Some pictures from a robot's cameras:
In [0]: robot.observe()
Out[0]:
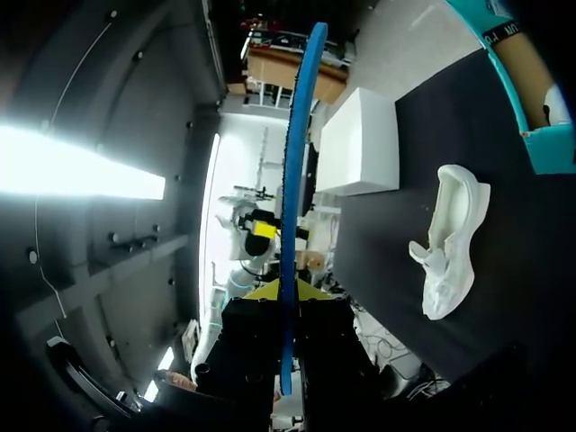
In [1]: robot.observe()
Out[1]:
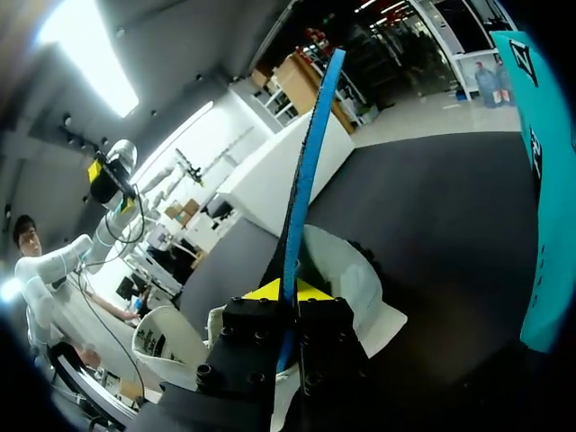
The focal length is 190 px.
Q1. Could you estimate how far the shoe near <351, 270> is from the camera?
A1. 0.4 feet

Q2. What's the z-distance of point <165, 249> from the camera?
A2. 11.9 feet

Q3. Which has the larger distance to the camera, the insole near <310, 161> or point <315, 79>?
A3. point <315, 79>

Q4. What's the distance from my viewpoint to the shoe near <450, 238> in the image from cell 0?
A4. 0.7 feet

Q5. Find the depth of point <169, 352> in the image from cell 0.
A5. 7.1 feet

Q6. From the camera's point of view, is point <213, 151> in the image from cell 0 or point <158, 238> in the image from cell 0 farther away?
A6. point <213, 151> in the image from cell 0

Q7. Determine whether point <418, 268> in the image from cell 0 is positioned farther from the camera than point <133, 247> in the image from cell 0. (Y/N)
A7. N

